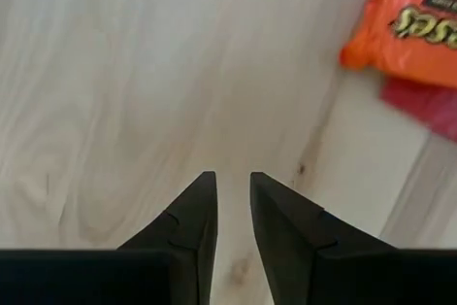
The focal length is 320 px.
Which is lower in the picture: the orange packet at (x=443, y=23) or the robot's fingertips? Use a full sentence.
In the picture, the robot's fingertips appear lower than the orange packet at (x=443, y=23).

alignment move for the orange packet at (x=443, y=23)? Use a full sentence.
To aim the arm at the orange packet at (x=443, y=23), jog it 77 millimetres to the right and 54 millimetres up.

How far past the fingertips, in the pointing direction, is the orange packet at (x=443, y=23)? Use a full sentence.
The approach depth from the fingertips to the orange packet at (x=443, y=23) is about 23 millimetres.

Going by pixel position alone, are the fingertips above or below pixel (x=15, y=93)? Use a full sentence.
The fingertips appear below pixel (x=15, y=93) in the camera image.

